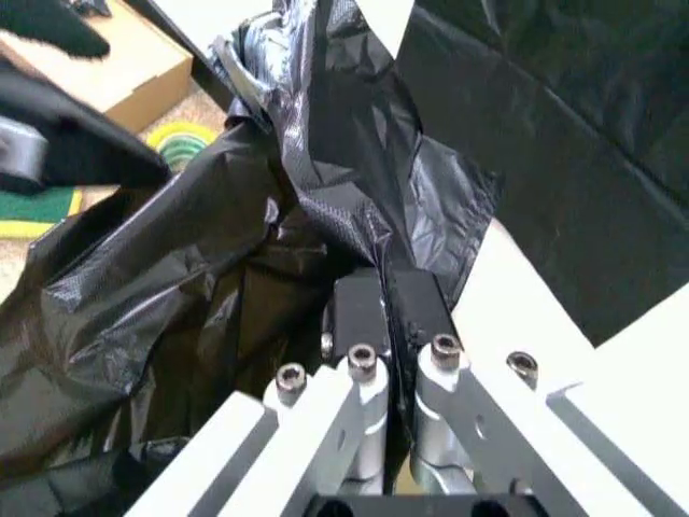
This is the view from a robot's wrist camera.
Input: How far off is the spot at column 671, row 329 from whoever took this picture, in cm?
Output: Looks like 36.8cm.
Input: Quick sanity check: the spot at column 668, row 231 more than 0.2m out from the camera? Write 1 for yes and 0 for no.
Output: 1
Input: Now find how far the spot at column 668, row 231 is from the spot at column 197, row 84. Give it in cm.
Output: Somewhere around 69.5cm.
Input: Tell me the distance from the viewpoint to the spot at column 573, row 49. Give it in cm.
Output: I'd say 29.5cm.
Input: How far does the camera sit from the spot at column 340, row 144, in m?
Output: The depth is 0.146m.
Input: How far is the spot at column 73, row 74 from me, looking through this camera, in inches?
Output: Roughly 21.9in.
